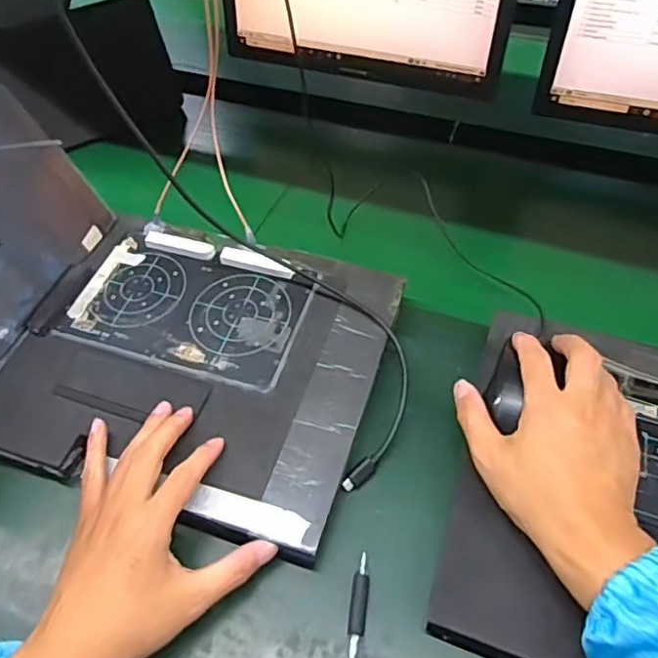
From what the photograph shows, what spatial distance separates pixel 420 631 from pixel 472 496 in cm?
9.2

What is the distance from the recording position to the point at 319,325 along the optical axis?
533 mm

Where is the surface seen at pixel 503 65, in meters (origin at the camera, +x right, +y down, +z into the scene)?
(0.209, -0.319, 0.706)

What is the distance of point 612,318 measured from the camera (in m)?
0.734

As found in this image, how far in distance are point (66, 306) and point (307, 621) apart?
330 millimetres

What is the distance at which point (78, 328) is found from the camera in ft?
1.759

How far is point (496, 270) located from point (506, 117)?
0.195 m

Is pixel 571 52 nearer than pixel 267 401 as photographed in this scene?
No

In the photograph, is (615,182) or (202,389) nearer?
(202,389)

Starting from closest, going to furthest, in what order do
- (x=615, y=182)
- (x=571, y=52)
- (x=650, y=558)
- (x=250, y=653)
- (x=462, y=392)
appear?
(x=650, y=558)
(x=250, y=653)
(x=462, y=392)
(x=571, y=52)
(x=615, y=182)

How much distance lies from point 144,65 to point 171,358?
448 mm

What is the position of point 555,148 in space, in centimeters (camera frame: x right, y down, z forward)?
(29.8, -24.1, 79.0)

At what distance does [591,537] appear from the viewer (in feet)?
1.231

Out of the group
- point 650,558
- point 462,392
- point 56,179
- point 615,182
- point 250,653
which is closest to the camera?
point 650,558

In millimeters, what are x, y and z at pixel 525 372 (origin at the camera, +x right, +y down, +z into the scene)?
(140, 28, 445)

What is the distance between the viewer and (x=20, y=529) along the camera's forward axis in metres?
0.464

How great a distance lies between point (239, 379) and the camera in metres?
0.504

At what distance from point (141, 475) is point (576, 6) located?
1.996 ft

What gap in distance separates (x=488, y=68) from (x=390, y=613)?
23.10 inches

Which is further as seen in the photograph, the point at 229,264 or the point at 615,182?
the point at 615,182

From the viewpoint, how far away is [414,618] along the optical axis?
16.93 inches

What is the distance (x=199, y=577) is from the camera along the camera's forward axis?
406 millimetres

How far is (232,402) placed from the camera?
0.492 meters
